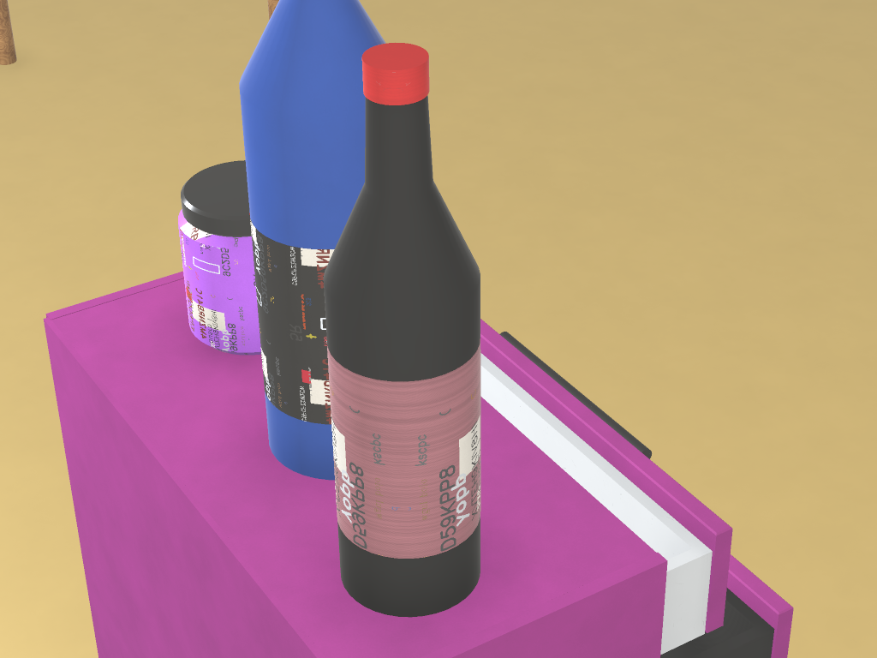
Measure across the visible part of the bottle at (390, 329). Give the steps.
True size ≈ 7.4 cm
Edge pixels: (326, 329), (480, 329)
Size in the image = 480 - 326 = 154 px
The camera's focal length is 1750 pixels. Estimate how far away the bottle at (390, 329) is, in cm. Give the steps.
Distance from the camera = focal length * true size / size in the image = 1750 * 7.4 / 154 = 84.1 cm
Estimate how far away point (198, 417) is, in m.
1.07
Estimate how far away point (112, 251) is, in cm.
194.5
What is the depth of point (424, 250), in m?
0.81
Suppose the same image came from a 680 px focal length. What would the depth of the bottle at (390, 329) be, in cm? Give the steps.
Distance from the camera = focal length * true size / size in the image = 680 * 7.4 / 154 = 32.7 cm
